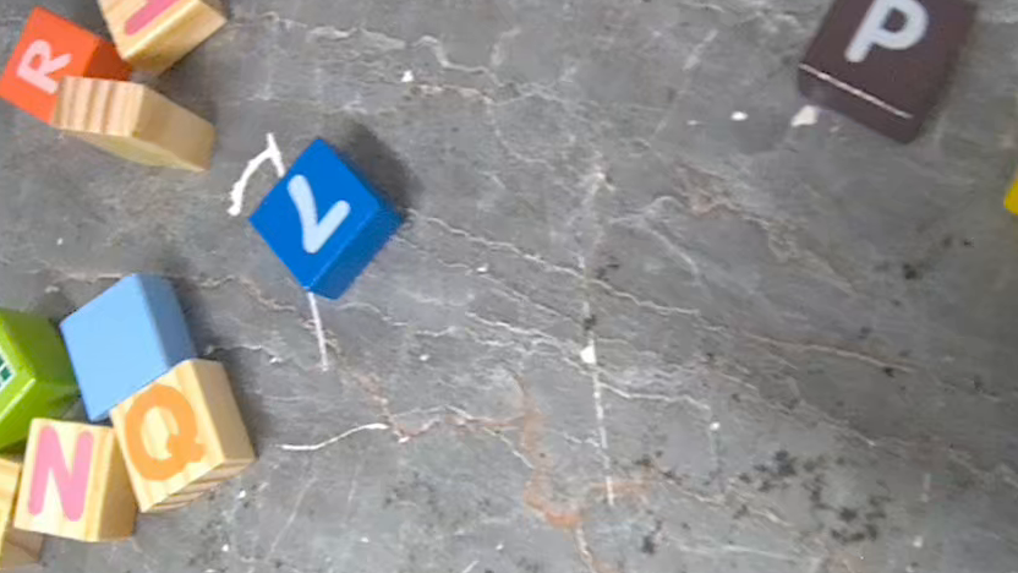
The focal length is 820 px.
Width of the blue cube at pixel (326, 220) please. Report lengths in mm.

It's about 31 mm across.

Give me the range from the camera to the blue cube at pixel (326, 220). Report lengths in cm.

I'd estimate 22.0 cm.

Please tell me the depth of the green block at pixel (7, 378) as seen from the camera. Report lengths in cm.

I'd estimate 23.4 cm.

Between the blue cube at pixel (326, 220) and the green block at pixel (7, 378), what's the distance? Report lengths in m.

Somewhere around 0.104 m.

